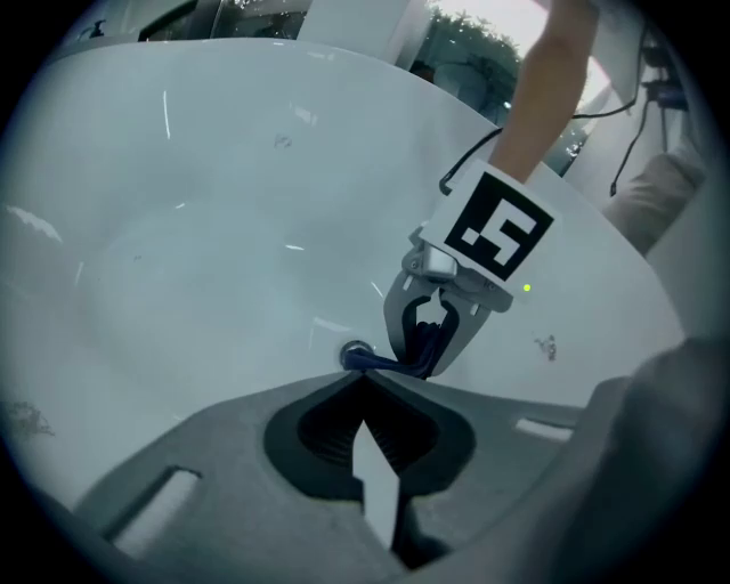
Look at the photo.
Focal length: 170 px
the spot at (359, 288) range from camera: 344 mm
the spot at (508, 270) z-depth: 93 mm
deeper of the spot at (465, 397) and the spot at (368, 222): The spot at (368, 222)
lens-to-spot at (477, 220) distance: 90 mm
